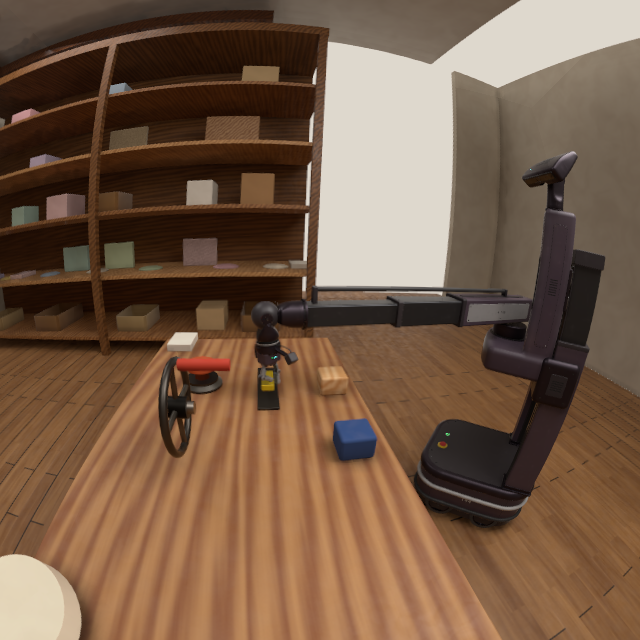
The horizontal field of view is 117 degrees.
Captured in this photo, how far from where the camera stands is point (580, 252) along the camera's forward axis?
0.728 meters

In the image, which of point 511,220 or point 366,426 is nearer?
point 366,426

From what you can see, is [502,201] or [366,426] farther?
[502,201]

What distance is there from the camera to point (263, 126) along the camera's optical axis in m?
3.104

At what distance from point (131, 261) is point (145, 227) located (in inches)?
21.45

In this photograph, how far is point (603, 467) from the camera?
1.265 m

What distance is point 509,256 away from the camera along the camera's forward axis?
13.639 feet

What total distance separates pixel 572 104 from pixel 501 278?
9.551 feet

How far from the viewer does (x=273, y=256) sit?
3.588 meters

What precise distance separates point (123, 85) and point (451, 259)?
15.762 feet

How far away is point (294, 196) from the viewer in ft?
11.225

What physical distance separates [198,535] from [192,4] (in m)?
4.516

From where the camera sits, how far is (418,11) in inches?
87.99

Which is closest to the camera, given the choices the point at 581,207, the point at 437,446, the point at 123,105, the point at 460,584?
the point at 460,584

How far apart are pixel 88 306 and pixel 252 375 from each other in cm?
364.3

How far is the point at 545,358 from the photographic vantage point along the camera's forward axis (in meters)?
0.858

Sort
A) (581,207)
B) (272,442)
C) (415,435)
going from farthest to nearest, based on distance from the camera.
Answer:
1. (581,207)
2. (415,435)
3. (272,442)

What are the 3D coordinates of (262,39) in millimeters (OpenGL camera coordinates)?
(-552, 2692, -2124)

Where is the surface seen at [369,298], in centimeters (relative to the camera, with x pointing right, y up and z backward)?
(87.7, 38.1, -550.3)

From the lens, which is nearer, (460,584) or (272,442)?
(460,584)

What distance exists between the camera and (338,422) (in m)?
0.666

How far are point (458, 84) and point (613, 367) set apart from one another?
4495 mm

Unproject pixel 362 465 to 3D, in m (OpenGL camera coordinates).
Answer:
(0.090, -0.308, -0.611)
